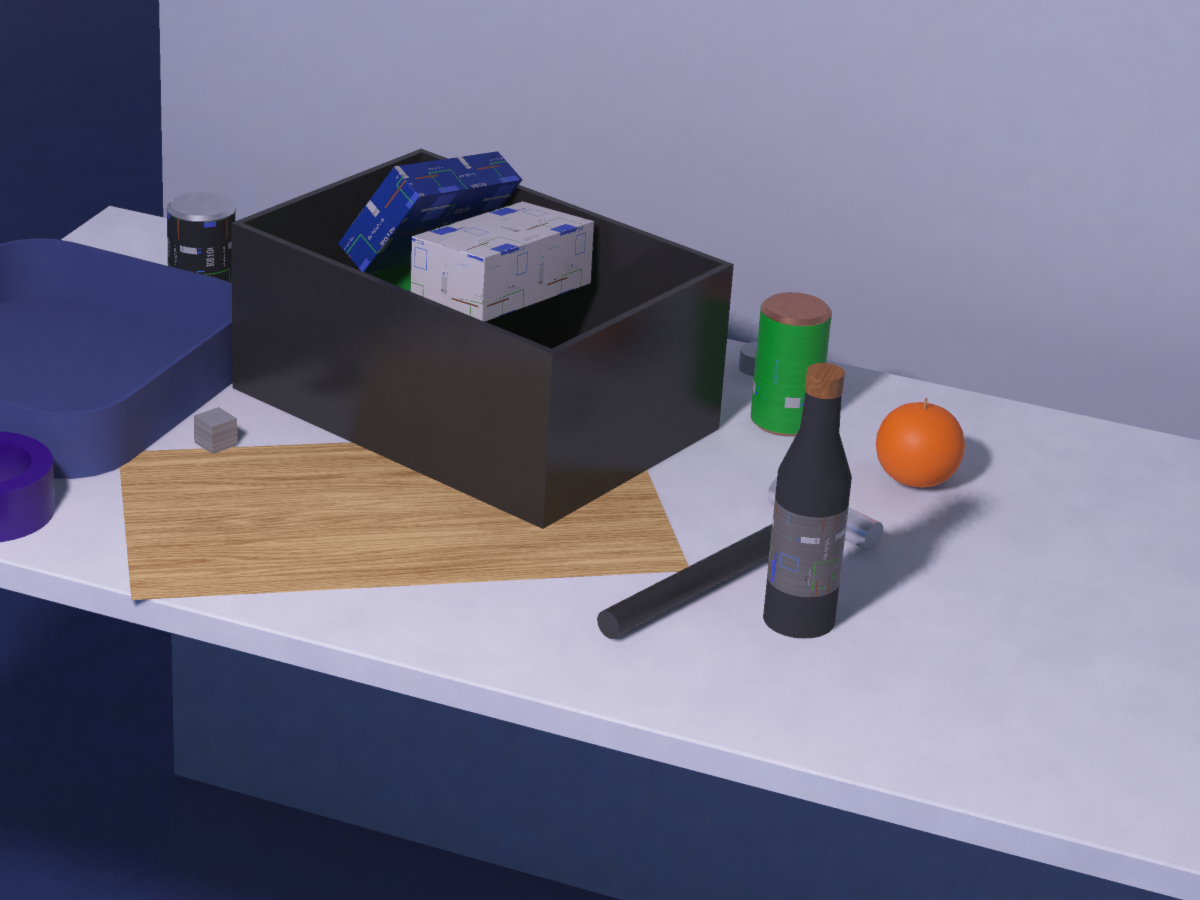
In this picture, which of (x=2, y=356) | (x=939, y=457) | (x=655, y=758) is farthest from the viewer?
(x=2, y=356)

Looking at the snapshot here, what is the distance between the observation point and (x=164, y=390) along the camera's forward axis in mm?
2463

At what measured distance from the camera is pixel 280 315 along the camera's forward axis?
2.49 metres

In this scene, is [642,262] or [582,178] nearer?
[642,262]

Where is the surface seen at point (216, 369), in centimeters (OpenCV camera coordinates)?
(-35.8, -7.5, 254.5)

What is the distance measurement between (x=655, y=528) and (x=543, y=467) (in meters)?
0.12

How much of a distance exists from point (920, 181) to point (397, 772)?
104.6 cm

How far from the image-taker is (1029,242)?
2720mm

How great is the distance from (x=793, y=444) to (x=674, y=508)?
0.26 m

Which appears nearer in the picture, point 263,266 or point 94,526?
point 94,526

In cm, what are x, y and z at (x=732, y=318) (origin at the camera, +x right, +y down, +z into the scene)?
(14.0, -13.9, 287.7)

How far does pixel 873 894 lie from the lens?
3135mm

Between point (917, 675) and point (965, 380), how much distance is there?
0.67 metres

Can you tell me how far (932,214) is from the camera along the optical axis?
2.74m

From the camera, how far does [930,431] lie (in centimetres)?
243.7

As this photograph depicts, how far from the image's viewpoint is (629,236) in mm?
2534

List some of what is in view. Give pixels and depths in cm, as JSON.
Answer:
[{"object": "box", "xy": [425, 205], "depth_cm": 247.8}]

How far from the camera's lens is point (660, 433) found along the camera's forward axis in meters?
2.47
